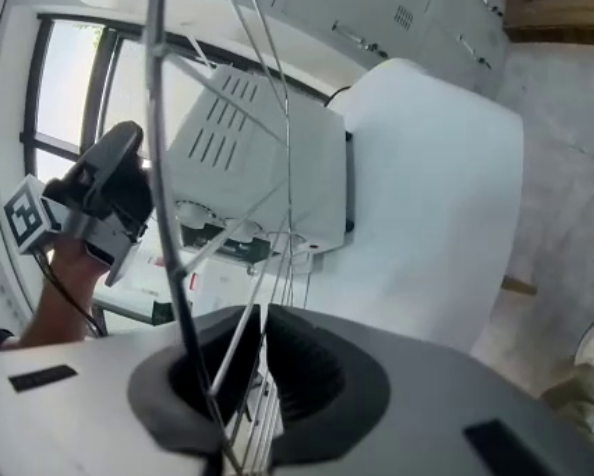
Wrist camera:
* **the surface at [414, 218]/the surface at [294, 14] farther from lens:** the surface at [294, 14]
* **distance the surface at [278, 45] to the surface at [205, 169]:** 701 mm
* **depth at the surface at [112, 80]:** 766 mm
* **deeper object, the surface at [80, 122] vs the surface at [278, 45]:** the surface at [80, 122]
* **viewer distance to the surface at [200, 25]:** 522 mm
* **distance between the surface at [80, 122] and the surface at [414, 218]:** 1879 mm
